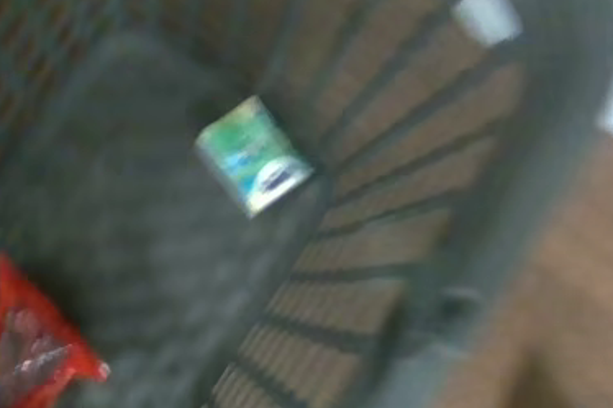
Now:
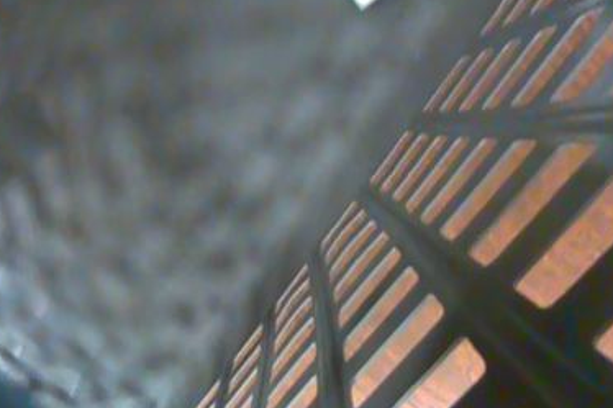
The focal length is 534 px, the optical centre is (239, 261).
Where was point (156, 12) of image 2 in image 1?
[88, 192]
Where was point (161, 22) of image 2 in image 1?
[91, 198]
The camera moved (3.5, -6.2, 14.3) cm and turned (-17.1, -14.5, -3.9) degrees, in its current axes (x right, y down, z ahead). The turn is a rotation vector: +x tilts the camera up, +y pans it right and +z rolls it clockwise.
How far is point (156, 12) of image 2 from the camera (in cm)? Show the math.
Match in image 1: (88, 192)
Lens distortion: small
With the camera's turn undone = (88, 192) rotated by (17.1, 14.5, 3.9) degrees = (232, 17)
Parallax in x = 232 - 156 = 76 px
Pixels from centre = 232 - 239 = -7 px
Depth = (focal length * move right - pixels from centre * move ahead) / parallax = (534 * 3.5 - (-7) * 14.3) / 76 = (1869 - (-100.1)) / 76 = 1969.1 / 76 = 25.9 cm
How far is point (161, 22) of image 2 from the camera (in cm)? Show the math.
Match in image 1: (91, 198)
Lens distortion: small
With the camera's turn undone = (91, 198) rotated by (17.1, 14.5, 3.9) degrees = (235, 24)
Parallax in x = 235 - 161 = 74 px
Pixels from centre = 235 - 239 = -4 px
Depth = (focal length * move right - pixels from centre * move ahead) / parallax = (534 * 3.5 - (-4) * 14.3) / 74 = (1869 - (-57.2)) / 74 = 1926.2 / 74 = 26.0 cm
